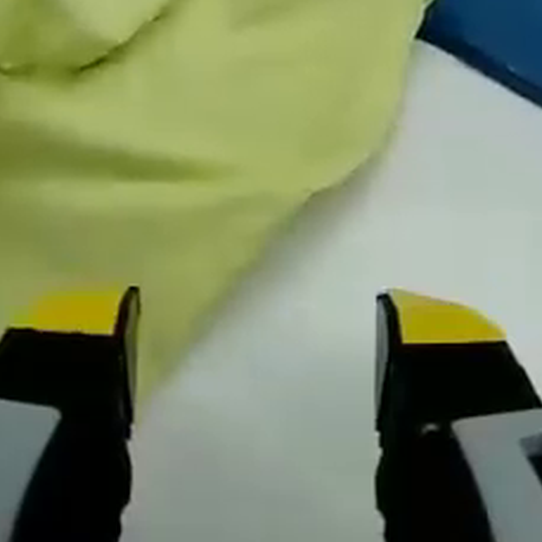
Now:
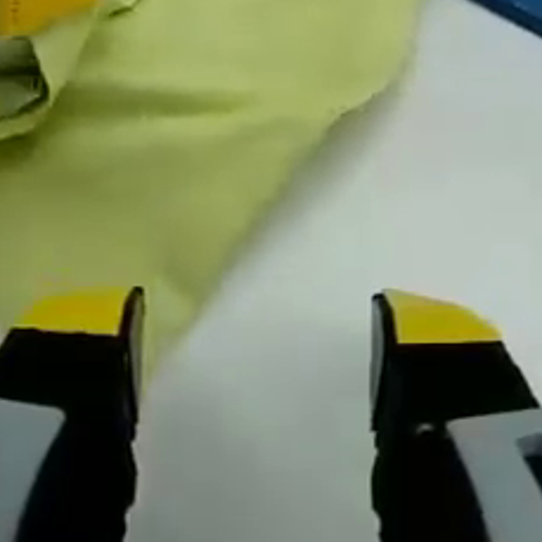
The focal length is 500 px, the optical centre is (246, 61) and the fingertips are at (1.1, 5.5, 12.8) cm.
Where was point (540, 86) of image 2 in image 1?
[531, 159]
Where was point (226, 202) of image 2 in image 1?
[200, 272]
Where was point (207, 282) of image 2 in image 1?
[177, 347]
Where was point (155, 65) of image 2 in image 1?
[139, 125]
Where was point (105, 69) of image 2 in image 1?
[87, 126]
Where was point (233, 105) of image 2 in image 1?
[214, 174]
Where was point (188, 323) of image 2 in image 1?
[170, 372]
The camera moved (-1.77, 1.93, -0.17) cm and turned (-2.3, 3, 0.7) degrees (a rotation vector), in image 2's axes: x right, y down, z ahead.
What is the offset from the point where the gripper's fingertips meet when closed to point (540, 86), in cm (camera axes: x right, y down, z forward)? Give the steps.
Match in image 1: (531, 159)
Lens distortion: too large to triangulate
Depth by eye ≈ 17.1 cm
Right of the camera ≈ 11.5 cm
Down from the camera ≈ 1.0 cm
Offset = (right, down, depth) − fingertips = (11.5, 1.0, 17.1) − (1.1, 5.5, 12.8) = (10.4, -4.5, 4.3) cm
Would closing now pinch that exact spot? no
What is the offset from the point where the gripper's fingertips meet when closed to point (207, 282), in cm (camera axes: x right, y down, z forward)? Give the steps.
Match in image 1: (177, 347)
Lens distortion: too large to triangulate
Depth by eye ≈ 14.5 cm
Right of the camera ≈ -1.2 cm
Down from the camera ≈ 6.9 cm
Offset = (right, down, depth) − fingertips = (-1.2, 6.9, 14.5) − (1.1, 5.5, 12.8) = (-2.3, 1.4, 1.7) cm
Would closing now pinch that exact spot? no
